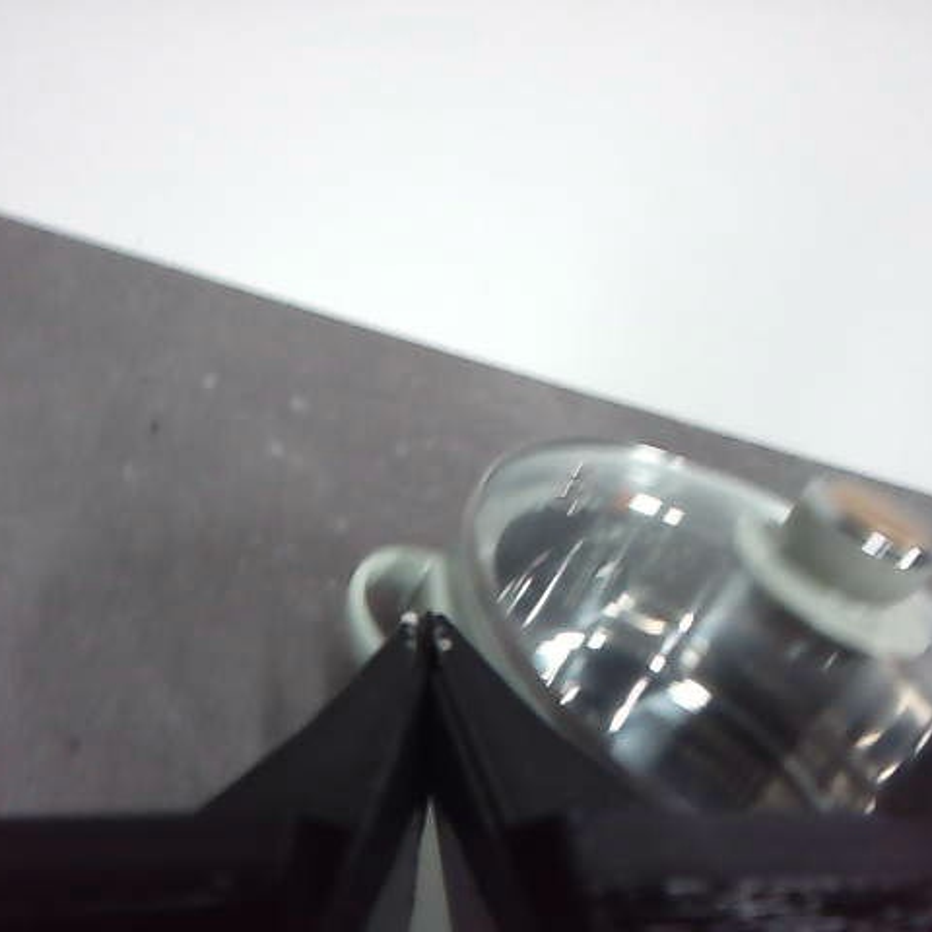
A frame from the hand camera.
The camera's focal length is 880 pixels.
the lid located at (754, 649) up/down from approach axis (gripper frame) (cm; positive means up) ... -10.1
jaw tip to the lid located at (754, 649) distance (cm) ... 22.4
